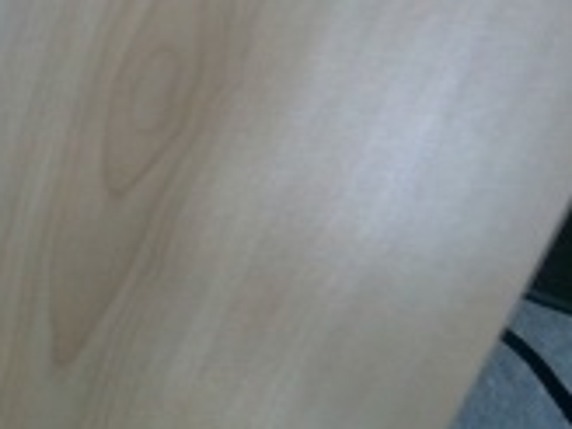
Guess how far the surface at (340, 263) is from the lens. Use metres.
0.228 metres

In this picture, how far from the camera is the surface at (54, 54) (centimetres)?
20.5 centimetres

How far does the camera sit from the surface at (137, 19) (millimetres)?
205 millimetres

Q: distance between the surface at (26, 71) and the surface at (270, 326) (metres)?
0.104 metres

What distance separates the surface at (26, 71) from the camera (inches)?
8.1 inches

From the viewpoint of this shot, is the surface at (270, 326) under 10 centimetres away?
No

